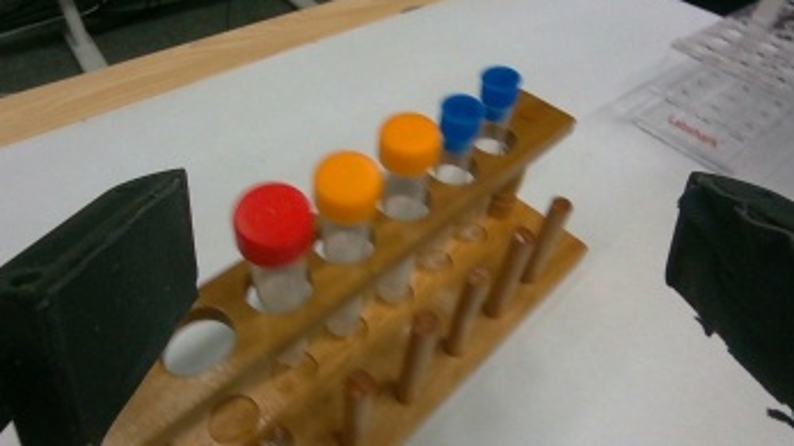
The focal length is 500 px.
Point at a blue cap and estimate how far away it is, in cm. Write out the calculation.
Position in the image: (463, 108)
Edges: (457, 152), (465, 93)
Apparent size = √((465 − 457)² + (152 − 93)²) = 60 px
True size ≈ 2.2 cm
Depth = focal length × true size / apparent size = 500 × 2.2 / 60 = 18.3 cm
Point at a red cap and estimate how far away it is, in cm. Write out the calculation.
Position in the image: (271, 216)
Edges: (273, 184), (273, 266)
Apparent size = 266 − 184 = 82 px
True size ≈ 2.2 cm
Depth = focal length × true size / apparent size = 500 × 2.2 / 82 = 13.4 cm
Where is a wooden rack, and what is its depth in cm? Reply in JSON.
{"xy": [371, 380], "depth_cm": 16.1}
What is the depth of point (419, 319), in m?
0.174
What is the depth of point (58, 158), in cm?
32.4
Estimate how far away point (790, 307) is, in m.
0.064
